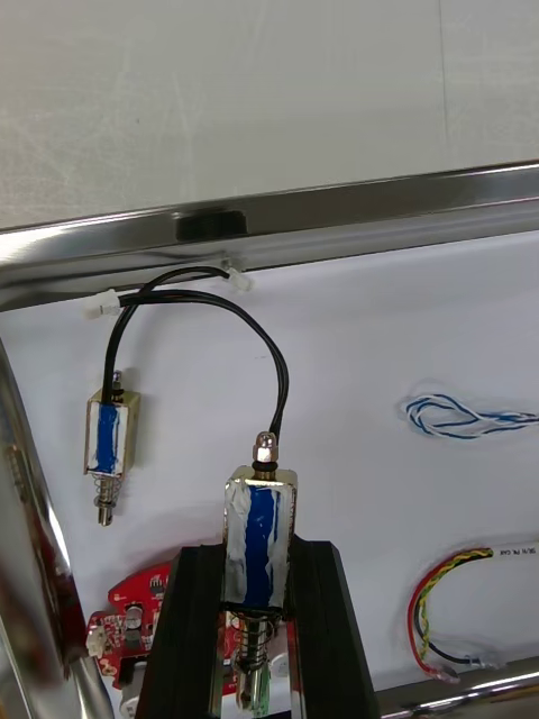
spatial distance the metal tray @ (337, 214) to pixel (371, 327) = 2.2in.
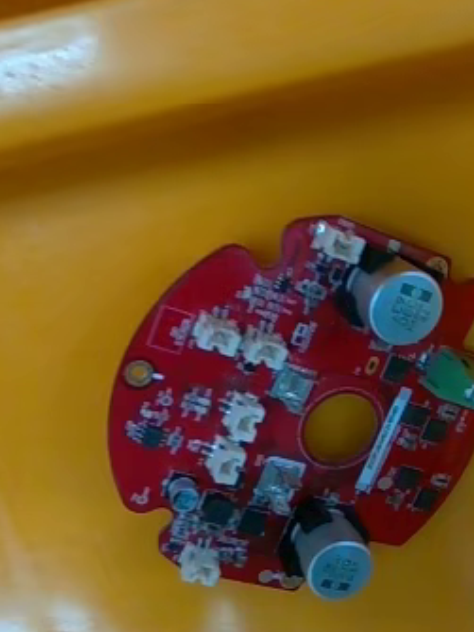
spatial distance pixel (295, 515) to the round circuit board @ (310, 408) = 1.1in.
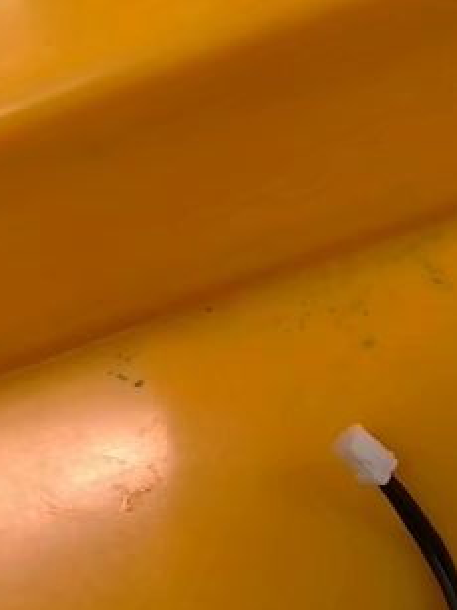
spatial distance pixel (293, 386) to pixel (400, 356) = 0.7in.
